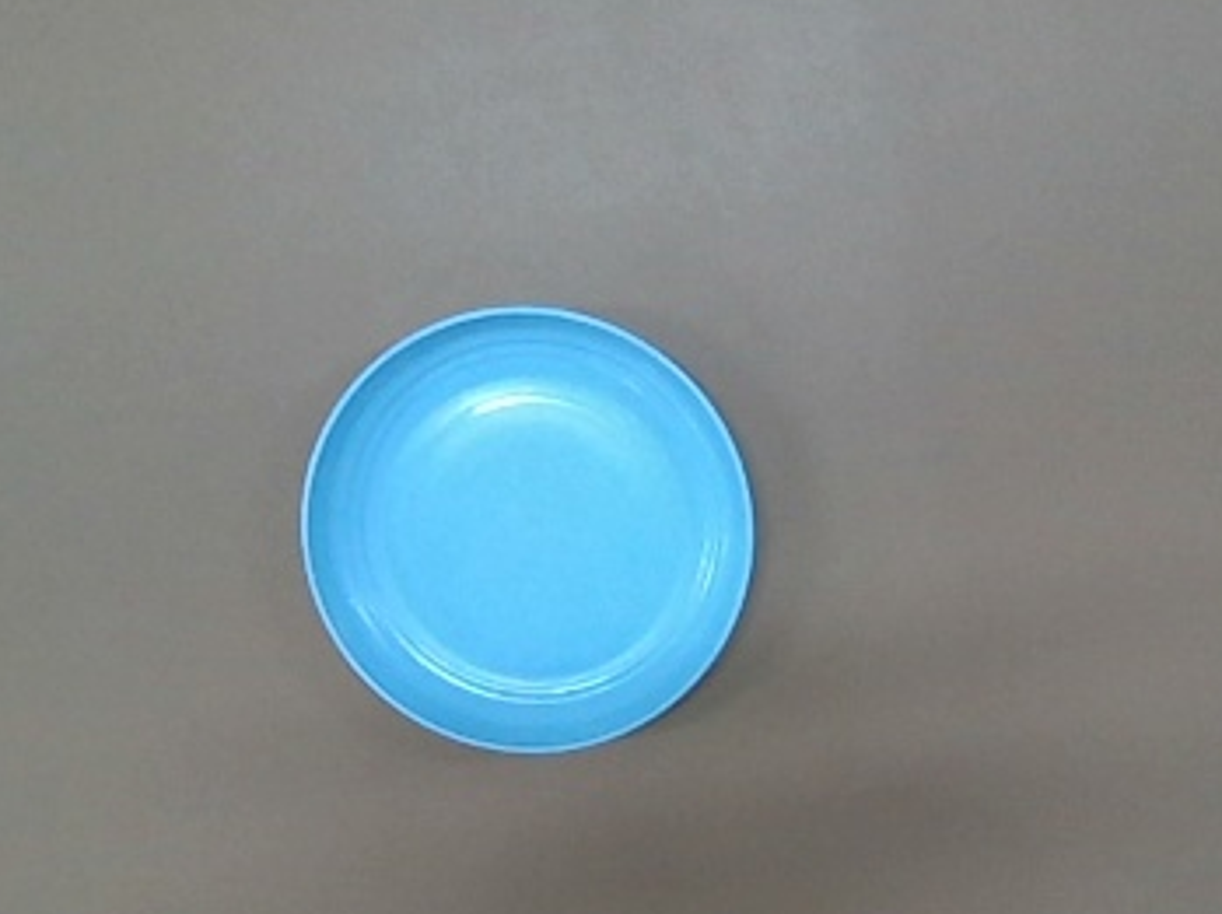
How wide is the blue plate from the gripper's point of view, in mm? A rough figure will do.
197mm
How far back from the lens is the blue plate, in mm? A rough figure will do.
609mm
